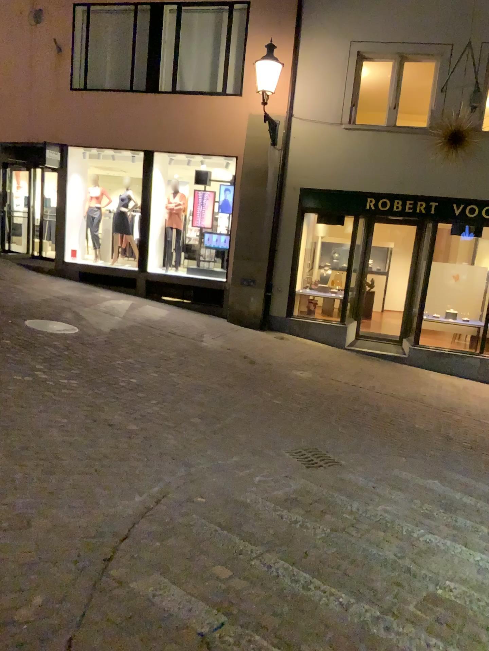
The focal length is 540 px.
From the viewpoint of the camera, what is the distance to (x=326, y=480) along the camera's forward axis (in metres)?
4.23

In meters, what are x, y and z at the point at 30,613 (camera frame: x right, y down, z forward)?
(-0.81, 1.12, 2.06)

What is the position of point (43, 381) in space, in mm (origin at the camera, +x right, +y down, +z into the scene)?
(-1835, 579, 4973)

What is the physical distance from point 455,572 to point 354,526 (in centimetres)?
64

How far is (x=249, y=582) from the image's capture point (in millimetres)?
2488

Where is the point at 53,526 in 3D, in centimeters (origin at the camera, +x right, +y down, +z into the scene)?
(-95, 104, 272)

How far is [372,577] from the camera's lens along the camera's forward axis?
276 centimetres

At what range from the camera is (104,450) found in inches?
153

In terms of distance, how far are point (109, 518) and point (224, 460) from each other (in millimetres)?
1468

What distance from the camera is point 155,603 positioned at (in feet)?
7.22

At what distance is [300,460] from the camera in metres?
4.63

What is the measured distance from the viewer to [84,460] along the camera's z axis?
11.9 feet

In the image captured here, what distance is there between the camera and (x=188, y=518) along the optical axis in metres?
3.09

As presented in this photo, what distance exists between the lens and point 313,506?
365 cm

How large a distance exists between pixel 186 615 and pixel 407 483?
9.48 ft
